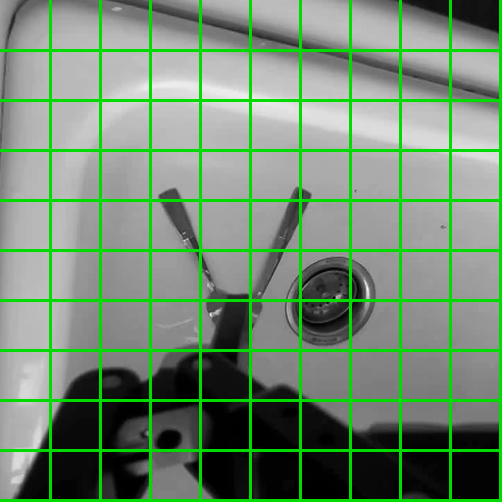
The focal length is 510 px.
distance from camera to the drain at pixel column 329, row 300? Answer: It's about 24.5 inches away.
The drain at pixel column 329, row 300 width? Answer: Around 4.5 inches, I'd say.
